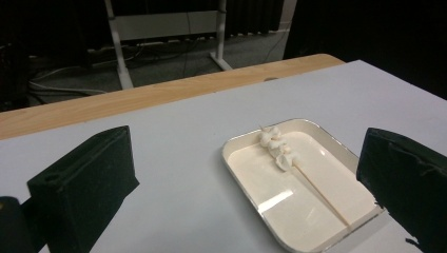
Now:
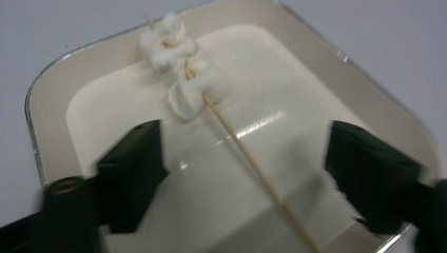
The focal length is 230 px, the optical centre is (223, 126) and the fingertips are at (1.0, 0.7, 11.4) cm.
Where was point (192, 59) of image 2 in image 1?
[285, 146]
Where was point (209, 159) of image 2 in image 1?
[296, 188]
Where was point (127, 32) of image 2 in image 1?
[251, 131]
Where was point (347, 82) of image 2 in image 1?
[351, 161]
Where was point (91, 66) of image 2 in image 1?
[237, 144]
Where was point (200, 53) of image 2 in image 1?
[287, 143]
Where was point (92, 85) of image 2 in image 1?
[235, 152]
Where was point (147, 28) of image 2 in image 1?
[261, 131]
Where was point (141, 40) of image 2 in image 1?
[264, 136]
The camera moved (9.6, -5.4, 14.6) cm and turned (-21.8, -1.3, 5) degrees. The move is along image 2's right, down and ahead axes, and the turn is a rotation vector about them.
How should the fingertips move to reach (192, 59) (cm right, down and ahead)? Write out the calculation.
Match in image 1: (285, 146)
Lens distortion: small
Without the rotation = (285, 146) rotated by (21.8, 1.3, -5) degrees = (291, 50)
Disparity in x = 291 − 192 = 99 px
Pixels from centre = 291 − 223 = 68 px
Depth = (focal length × move right − pixels from centre × move ahead) ÷ disparity = (230 × 9.6 − 68 × 14.6) ÷ 99 = (2208 − 992.8) ÷ 99 = 1215.2 ÷ 99 = 12.3 cm
Right of the camera = (x − centre x) × depth ÷ focal length = (192 − 223) × 12.3 ÷ 230 = -1.7 cm
Down from the camera = (y − centre y) × depth ÷ focal length = (59 − 126) × 12.3 ÷ 230 = -3.6 cm
From the fingertips = (right, down, depth) − fingertips = (-1.7, -3.6, 12.3) − (1.0, 0.7, 11.4) = (-2.7, -4.3, 0.9) cm
Between the fingers? no
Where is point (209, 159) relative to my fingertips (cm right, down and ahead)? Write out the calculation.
Match in image 1: (296, 188)
Lens distortion: small
Without the rotation = (296, 188) rotated by (21.8, 1.3, -5) degrees = (301, 92)
Disparity in x = 301 − 209 = 92 px
Pixels from centre = 301 − 223 = 78 px
Depth = (focal length × move right − pixels from centre × move ahead) ÷ disparity = (230 × 9.6 − 78 × 14.6) ÷ 92 = (2208 − 1138.8) ÷ 92 = 1069.2 ÷ 92 = 11.6 cm
Right of the camera = (x − centre x) × depth ÷ focal length = (209 − 223) × 11.6 ÷ 230 = -0.7 cm
Down from the camera = (y − centre y) × depth ÷ focal length = (159 − 126) × 11.6 ÷ 230 = 1.7 cm
From the fingertips = (right, down, depth) − fingertips = (-0.7, 1.7, 11.6) − (1.0, 0.7, 11.4) = (-1.7, 1.0, 0.2) cm
Between the fingers? yes
